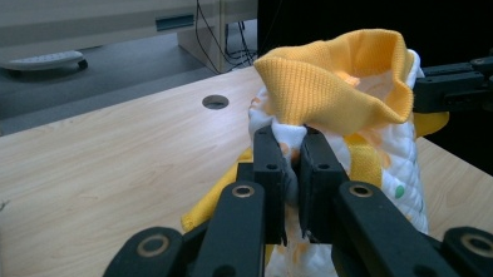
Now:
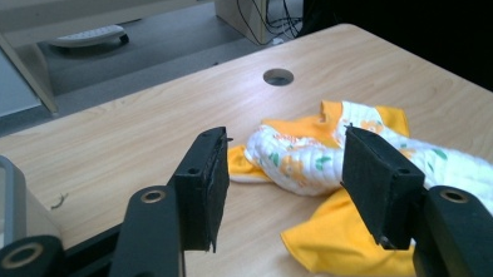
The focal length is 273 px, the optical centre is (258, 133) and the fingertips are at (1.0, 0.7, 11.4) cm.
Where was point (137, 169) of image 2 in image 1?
[79, 178]
